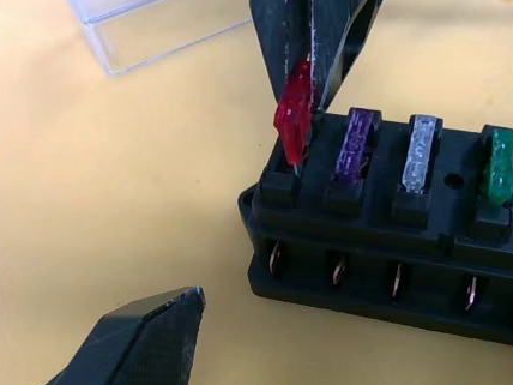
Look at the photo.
What's the spatial distance between the green fuse at (496, 188) and the purple fuse at (363, 121)?
Answer: 34 millimeters.
What is the real-world size of the tiny red blade fuse at (294, 107) at its longest?
Answer: 19 millimeters.
